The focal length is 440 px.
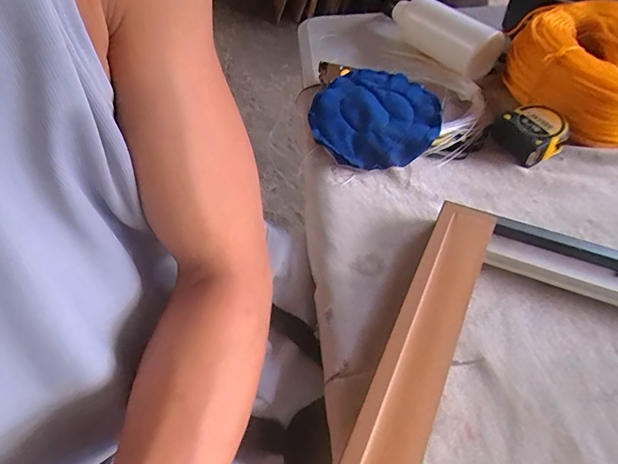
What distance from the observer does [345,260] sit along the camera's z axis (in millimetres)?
424

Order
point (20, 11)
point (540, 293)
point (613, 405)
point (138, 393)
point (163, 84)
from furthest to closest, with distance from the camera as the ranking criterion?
point (540, 293) → point (613, 405) → point (138, 393) → point (163, 84) → point (20, 11)

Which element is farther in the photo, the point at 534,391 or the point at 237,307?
the point at 534,391

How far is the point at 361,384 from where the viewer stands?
33.7cm

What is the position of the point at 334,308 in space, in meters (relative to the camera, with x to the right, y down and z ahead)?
(0.023, 0.068, 0.388)

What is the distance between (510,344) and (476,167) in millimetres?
228

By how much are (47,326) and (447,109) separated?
1.715 ft

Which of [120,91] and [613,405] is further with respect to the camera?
[613,405]

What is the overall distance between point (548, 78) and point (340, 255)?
32.9 centimetres

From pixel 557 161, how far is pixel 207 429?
48.8 centimetres

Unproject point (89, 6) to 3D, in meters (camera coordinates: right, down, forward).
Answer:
(-0.087, -0.089, 0.173)

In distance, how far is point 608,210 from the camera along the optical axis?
459mm

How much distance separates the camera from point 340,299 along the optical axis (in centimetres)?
39.7

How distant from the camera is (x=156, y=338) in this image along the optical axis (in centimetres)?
26.5

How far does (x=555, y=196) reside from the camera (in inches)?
18.60

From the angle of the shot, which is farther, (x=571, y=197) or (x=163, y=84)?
(x=571, y=197)

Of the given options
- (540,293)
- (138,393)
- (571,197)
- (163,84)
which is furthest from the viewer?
(571,197)

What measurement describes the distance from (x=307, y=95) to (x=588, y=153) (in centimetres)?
35.8

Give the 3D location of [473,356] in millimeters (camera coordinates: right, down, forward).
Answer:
(134, 101, 357)

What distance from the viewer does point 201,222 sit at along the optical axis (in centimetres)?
24.5

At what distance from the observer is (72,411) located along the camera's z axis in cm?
25.2

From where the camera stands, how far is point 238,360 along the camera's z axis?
0.254 metres

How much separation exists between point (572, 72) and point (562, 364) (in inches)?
13.51
